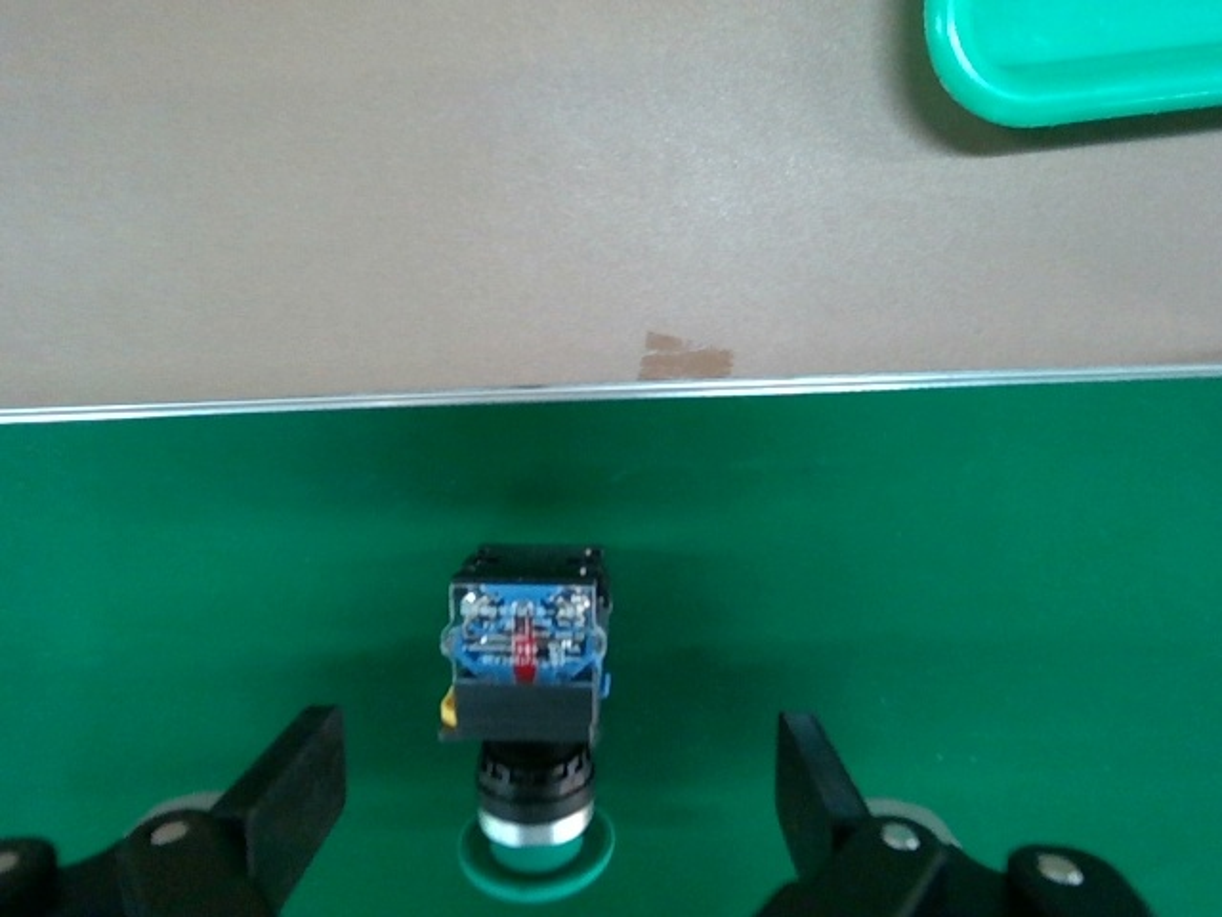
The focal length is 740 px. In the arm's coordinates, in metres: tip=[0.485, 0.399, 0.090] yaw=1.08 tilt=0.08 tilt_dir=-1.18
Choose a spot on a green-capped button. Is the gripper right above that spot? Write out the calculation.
Green-capped button: pixel (526, 669)
Where the gripper would land: (567, 730)
Gap right in the picture ≈ -0.006 m
Gap up in the picture ≈ 0.023 m
Picture right, in the arm's axes = (cos(yaw), sin(yaw)) = (cos(1.08), sin(1.08)) = (0.471, 0.882)
Picture up, in the arm's axes = (-sin(yaw), cos(yaw)) = (-0.882, 0.471)
Move = gap right × picture right + gap up × picture up = -0.006 × (0.471, 0.882) + 0.023 × (-0.882, 0.471) = (-0.023, 0.006) m
Target = tip + move = (0.485, 0.399) + (-0.023, 0.006) = (0.462, 0.405) m
Length of the move = √((-0.023)² + 0.006²) = 0.024 m
Lined up (within 0.02 m)? 0.024 ≥ 0.02, so no
